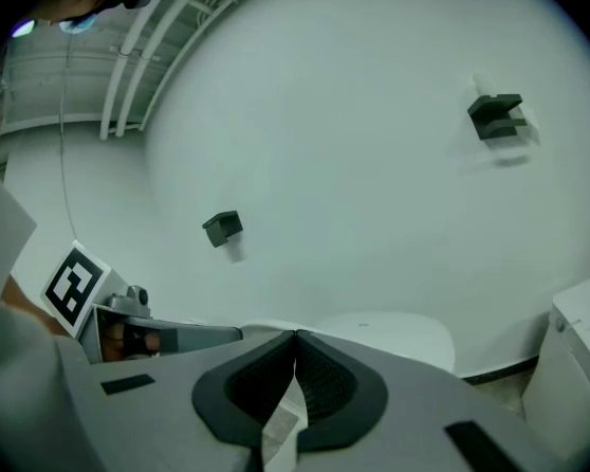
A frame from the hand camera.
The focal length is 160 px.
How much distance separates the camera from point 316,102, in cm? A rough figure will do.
The depth is 48 cm.
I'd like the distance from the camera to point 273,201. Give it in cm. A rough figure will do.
64 cm from the camera.
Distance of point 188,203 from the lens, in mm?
Point 188,203 sits about 951 mm away.
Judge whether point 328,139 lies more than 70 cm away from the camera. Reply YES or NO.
NO
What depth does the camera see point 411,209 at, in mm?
I'd say 418 mm.
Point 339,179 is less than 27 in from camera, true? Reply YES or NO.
YES
